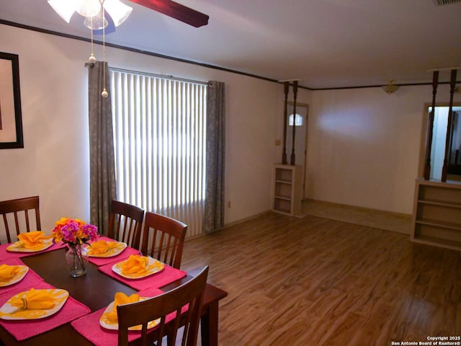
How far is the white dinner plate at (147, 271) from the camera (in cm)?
177.1
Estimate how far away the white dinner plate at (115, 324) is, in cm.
126.3
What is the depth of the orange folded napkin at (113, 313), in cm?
135.2
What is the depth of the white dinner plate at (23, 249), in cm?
202.0
